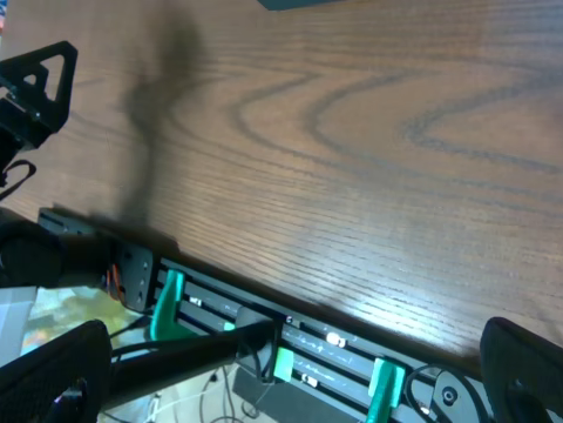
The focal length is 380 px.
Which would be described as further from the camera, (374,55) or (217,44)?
(217,44)

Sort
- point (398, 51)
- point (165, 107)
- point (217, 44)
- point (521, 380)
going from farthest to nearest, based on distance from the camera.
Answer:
point (165, 107) > point (217, 44) > point (398, 51) > point (521, 380)

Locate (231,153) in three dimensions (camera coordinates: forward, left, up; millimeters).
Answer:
(400, 52, 61)

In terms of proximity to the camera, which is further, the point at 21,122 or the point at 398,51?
the point at 21,122

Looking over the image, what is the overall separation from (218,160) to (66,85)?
0.156 metres

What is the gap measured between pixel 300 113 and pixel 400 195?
12.3cm

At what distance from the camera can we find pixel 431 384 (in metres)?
0.251

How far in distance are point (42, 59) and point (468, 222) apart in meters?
0.380

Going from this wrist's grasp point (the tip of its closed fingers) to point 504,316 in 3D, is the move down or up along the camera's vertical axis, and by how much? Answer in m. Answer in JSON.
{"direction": "down", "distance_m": 0.035}

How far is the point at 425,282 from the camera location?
0.917ft

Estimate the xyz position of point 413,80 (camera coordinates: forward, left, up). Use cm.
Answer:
(29.5, -10.4, 10.3)

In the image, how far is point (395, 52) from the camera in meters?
0.305

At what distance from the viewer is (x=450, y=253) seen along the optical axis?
10.66 inches

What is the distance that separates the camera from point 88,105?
572 mm

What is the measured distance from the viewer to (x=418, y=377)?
0.258 m

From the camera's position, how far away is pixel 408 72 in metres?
0.298

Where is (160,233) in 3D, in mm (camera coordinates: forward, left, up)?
(456, 144, -26)

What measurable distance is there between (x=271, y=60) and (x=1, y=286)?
334mm

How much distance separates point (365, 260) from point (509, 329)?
0.226 metres

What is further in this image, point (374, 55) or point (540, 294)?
point (374, 55)

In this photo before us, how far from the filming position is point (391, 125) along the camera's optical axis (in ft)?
0.995

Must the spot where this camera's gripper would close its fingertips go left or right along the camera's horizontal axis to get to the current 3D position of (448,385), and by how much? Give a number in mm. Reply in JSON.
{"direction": "right", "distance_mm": 106}

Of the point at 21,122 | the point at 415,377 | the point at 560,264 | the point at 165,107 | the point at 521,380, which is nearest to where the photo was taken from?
the point at 521,380

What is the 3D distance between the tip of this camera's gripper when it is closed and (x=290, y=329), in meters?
0.237

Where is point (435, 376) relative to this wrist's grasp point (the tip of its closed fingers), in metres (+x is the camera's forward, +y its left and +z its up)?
(0.156, -0.101, -0.076)

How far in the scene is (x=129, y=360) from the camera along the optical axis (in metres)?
0.235

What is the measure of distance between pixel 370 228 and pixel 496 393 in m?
0.223
